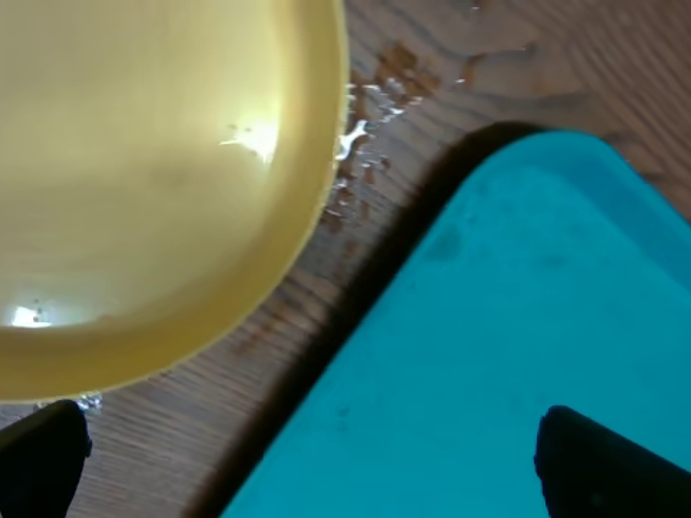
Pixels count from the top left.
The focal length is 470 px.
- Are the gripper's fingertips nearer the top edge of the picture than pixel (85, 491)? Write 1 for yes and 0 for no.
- 1.
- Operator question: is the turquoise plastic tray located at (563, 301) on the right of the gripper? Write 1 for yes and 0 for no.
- 1
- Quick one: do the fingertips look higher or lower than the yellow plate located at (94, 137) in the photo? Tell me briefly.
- In the photo, the fingertips appear lower than the yellow plate located at (94, 137).
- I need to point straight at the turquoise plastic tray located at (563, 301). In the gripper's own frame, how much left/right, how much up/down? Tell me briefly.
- Move 12.0 cm right and 4.2 cm down.
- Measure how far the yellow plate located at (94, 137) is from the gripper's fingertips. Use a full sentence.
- The yellow plate located at (94, 137) is located 11.4 cm from the end effector's fingertips.
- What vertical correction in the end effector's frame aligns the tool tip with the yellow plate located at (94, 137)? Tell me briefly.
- The gripper should go 4.2 cm up.
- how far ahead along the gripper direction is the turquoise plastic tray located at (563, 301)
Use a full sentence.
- In the gripper's forward direction, the gap from the tips to the turquoise plastic tray located at (563, 301) measures 11.9 cm.
